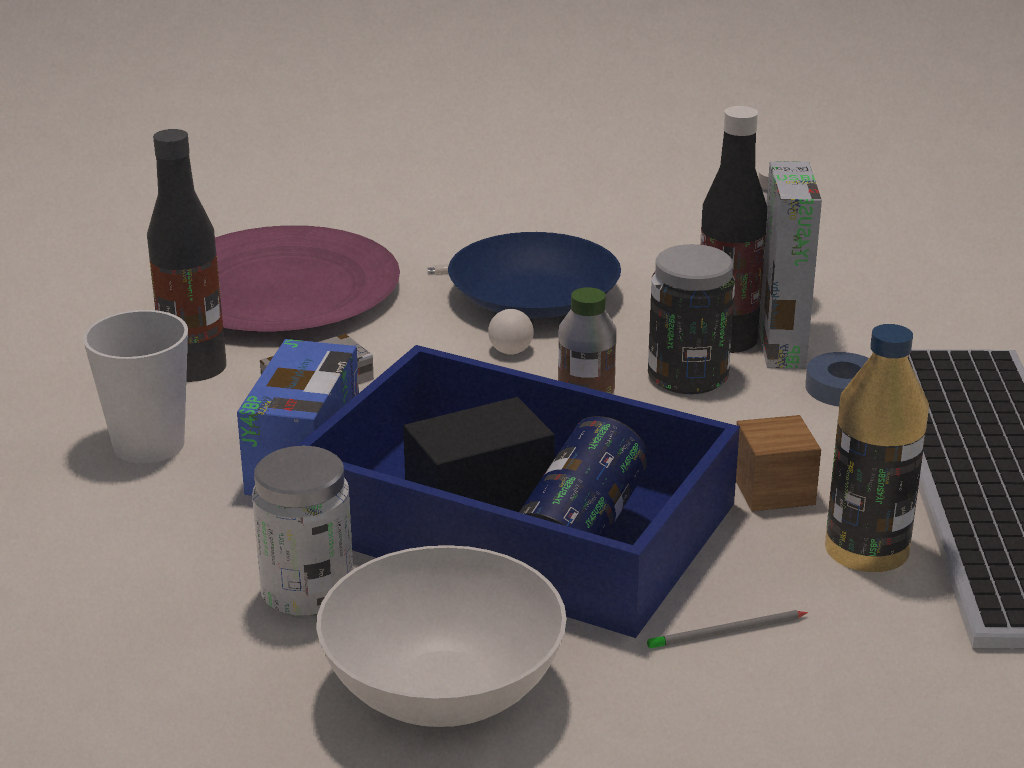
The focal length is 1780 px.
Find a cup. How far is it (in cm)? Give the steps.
Location: (141, 382)
Edges: (135, 310), (135, 462)
Size in the image = 462 - 310 = 152 px
Physical size: about 13.1 cm
Distance from the camera = focal length * physical size / size in the image = 1780 * 13.1 / 152 = 153.4 cm
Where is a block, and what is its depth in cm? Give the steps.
Location: (777, 463)
Edges: (774, 417), (782, 507)
Size in the image = sqrt((782 - 774)^2 + (507 - 417)^2) = 90 px
Physical size: about 7.6 cm
Distance from the camera = focal length * physical size / size in the image = 1780 * 7.6 / 90 = 150.3 cm
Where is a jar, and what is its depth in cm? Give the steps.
Location: (691, 319)
Edges: (688, 393), (694, 244)
Size in the image = sqrt((694 - 688)^2 + (393 - 244)^2) = 149 px
Physical size: about 13.5 cm
Distance from the camera = focal length * physical size / size in the image = 1780 * 13.5 / 149 = 161.3 cm
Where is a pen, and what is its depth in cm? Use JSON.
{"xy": [724, 628], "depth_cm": 131.1}
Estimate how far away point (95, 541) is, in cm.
142.0
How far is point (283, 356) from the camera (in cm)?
151.6
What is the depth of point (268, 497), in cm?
128.6
